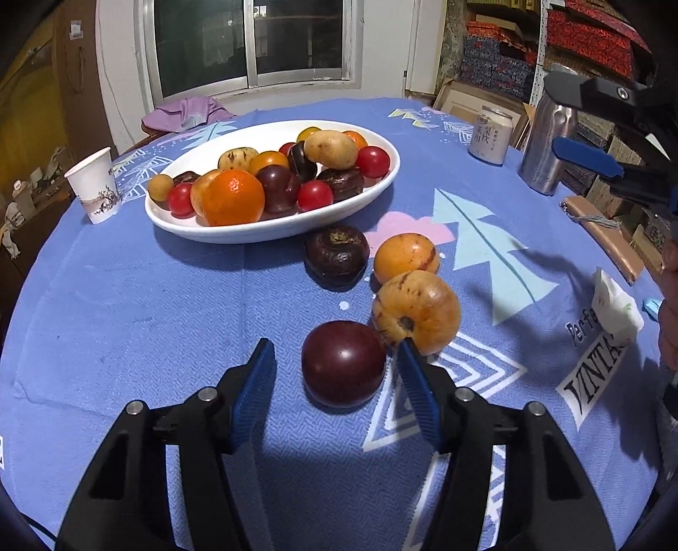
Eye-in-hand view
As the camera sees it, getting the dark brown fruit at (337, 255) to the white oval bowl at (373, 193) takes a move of 1.0 inches to the right, 1.8 inches up and 0.7 inches forward.
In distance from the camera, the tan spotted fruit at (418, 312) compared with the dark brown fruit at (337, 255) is closer.
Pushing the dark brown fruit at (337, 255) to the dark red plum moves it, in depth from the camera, closer
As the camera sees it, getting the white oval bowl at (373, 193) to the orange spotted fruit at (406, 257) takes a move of 0.4 inches to the right, 1.9 inches down and 1.6 inches back.
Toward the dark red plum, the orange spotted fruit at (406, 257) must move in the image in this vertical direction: down.
